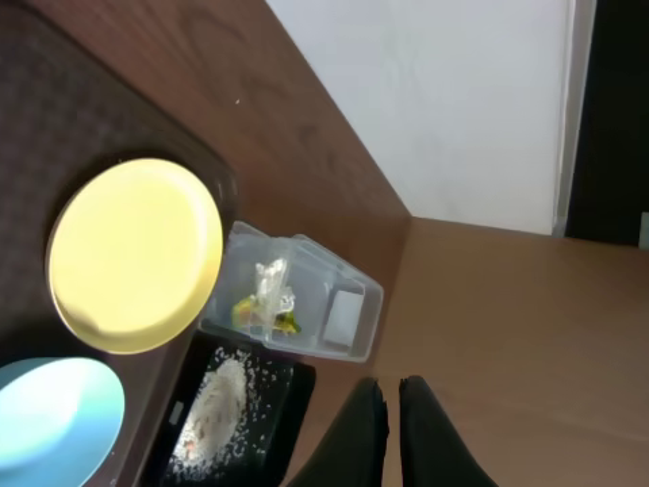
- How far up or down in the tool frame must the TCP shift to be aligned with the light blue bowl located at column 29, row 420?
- 21.1 centimetres down
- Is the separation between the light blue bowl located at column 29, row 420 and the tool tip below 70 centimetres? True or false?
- True
